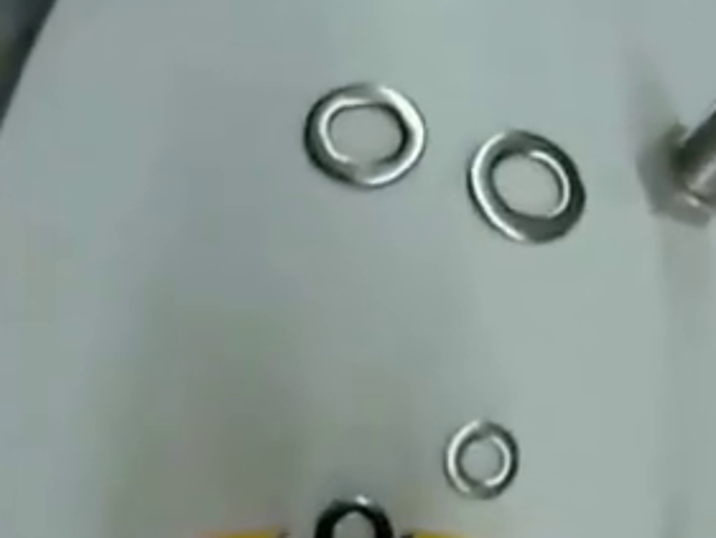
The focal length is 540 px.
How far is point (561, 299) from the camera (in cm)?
13.6
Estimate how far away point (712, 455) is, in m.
0.121
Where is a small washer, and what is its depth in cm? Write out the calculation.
Position in the image: (370, 174)
Edges: (307, 136), (424, 136)
Span in the image = 424 - 307 = 117 px
Physical span ~ 3.4 cm
Depth = focal length * physical span / span in the image = 540 * 3.4 / 117 = 15.7 cm
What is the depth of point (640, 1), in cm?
17.0
